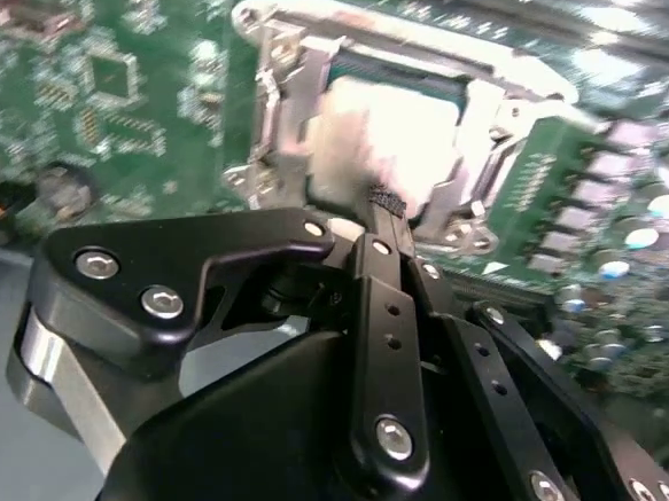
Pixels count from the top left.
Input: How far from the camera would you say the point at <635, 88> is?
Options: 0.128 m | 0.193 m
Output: 0.128 m
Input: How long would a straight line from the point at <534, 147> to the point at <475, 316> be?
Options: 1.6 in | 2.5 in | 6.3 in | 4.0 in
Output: 2.5 in
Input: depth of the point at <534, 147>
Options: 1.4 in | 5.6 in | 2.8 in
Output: 5.6 in
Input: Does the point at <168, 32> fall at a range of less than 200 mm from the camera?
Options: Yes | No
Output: Yes
